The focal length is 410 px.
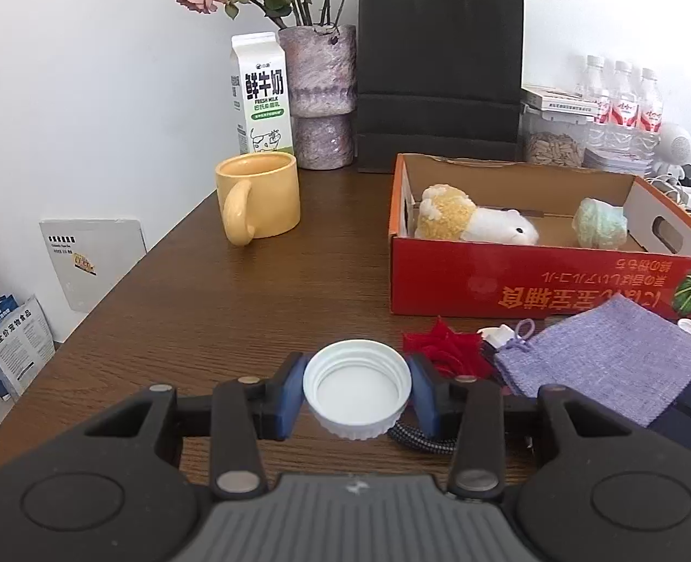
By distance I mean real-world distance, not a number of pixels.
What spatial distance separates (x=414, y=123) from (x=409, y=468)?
1.706ft

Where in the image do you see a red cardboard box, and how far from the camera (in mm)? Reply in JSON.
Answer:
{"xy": [552, 280], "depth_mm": 284}

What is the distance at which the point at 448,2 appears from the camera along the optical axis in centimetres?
48.5

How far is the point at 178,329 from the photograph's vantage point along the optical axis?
321 mm

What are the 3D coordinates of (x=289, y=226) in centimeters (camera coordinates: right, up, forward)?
(-6.4, 6.2, 46.4)

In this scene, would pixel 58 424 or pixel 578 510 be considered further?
pixel 58 424

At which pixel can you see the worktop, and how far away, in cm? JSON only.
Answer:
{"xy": [209, 313], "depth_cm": 33.9}

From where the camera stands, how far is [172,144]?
0.785m

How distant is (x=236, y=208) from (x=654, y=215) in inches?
18.84

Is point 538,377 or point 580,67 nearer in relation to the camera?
point 538,377

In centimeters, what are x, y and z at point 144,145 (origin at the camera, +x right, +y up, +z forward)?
(-45.1, 29.7, 79.6)

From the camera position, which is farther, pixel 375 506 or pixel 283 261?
pixel 283 261

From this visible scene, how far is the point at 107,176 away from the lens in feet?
2.798

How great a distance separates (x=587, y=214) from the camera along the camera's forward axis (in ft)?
1.234

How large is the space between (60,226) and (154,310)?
90.9 cm

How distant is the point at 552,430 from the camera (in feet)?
0.241

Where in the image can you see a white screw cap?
(357, 396)

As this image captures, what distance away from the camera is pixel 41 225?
97.1 centimetres

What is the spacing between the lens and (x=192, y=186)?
83.4 centimetres

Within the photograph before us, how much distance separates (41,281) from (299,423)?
4.350 ft
